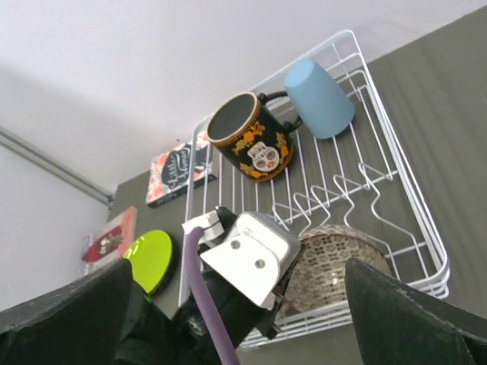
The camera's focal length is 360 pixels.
1. Would a block dropped immediately to the image-left of the pale blue cup seen at (x=321, y=101) crowd the space between the pale blue cup seen at (x=321, y=101) and the black mug seen at (x=243, y=130)?
A) yes
B) no
A)
2. In a mirrored, selfie-style preview of this shot, which way from the black mug seen at (x=243, y=130) is the pale blue cup seen at (x=321, y=101): left or right?
A) left
B) right
A)
3. If this photo were rotated 360 degrees, which side would the dish rack seen at (x=352, y=180) be on, right or left?
A) left
B) right
B)
